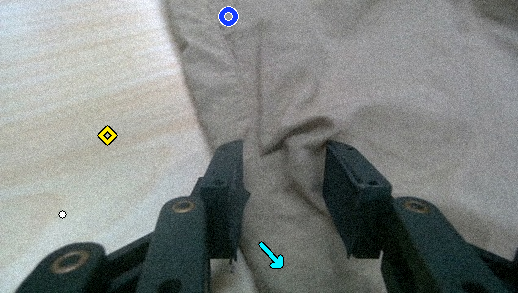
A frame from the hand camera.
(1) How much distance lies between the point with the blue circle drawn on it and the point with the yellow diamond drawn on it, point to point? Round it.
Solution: That's roughly 10 cm.
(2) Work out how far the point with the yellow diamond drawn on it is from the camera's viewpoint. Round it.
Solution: Around 12 cm.
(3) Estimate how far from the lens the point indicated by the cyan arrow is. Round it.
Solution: Maybe 9 cm.
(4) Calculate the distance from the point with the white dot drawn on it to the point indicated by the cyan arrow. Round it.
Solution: Around 8 cm.
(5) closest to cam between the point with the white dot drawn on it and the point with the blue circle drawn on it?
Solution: Pretty sure it's the point with the white dot drawn on it.
